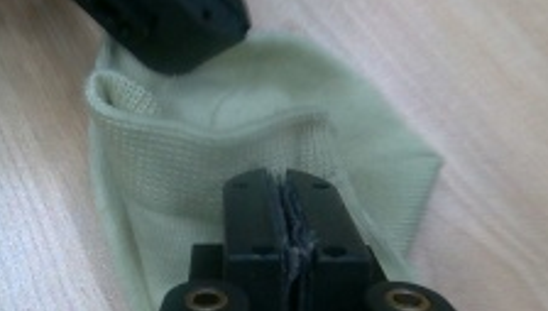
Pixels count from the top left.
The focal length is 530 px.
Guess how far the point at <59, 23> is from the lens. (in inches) 5.5 inches
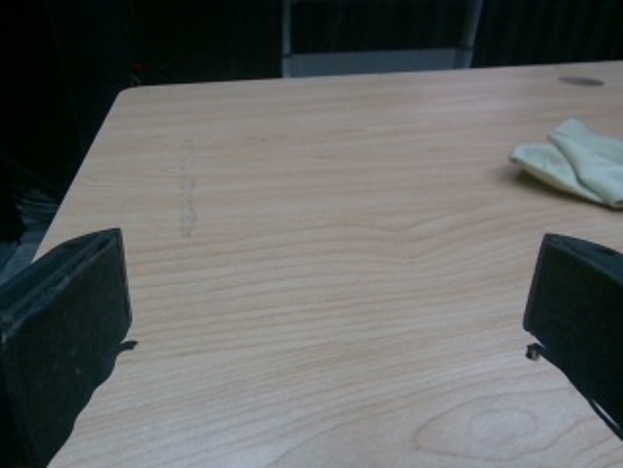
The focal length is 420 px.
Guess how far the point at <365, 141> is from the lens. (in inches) 14.2 inches
